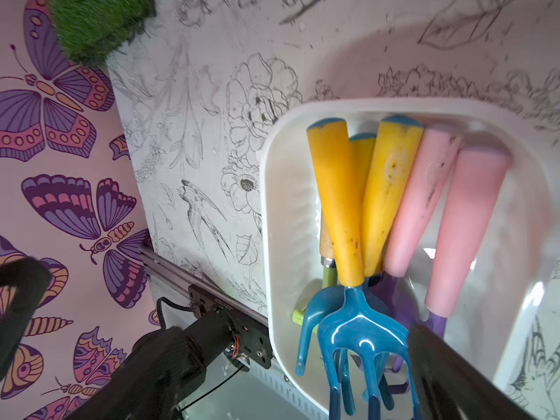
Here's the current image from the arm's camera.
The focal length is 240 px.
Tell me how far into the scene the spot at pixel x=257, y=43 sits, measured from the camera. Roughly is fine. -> about 9 in
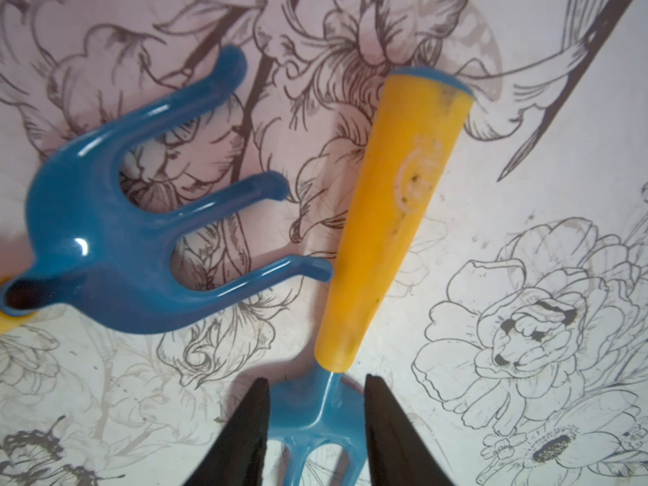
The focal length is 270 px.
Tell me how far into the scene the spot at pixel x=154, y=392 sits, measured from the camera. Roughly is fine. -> about 5 in
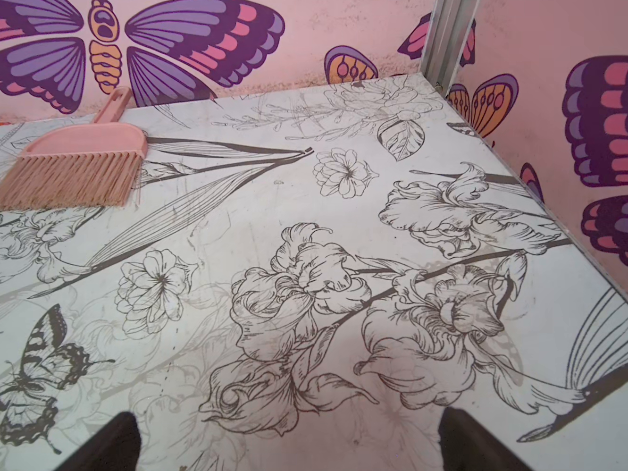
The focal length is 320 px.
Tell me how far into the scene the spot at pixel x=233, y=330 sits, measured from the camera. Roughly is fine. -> about 8 in
